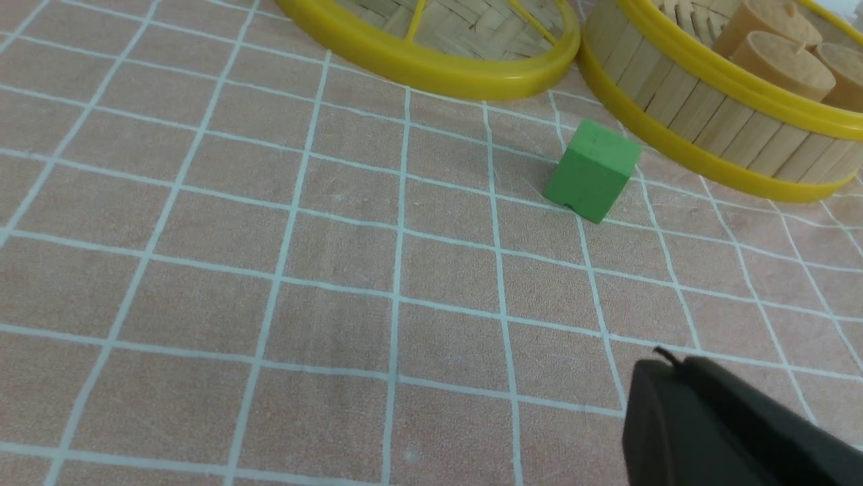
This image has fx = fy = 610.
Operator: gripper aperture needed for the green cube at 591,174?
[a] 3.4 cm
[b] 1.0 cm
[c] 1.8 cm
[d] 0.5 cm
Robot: a
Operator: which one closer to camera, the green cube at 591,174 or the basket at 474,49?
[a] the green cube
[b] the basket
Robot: a
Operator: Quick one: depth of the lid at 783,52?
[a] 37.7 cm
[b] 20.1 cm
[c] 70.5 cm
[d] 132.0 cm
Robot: a
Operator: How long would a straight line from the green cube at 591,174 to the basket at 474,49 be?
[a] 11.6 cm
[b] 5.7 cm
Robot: a
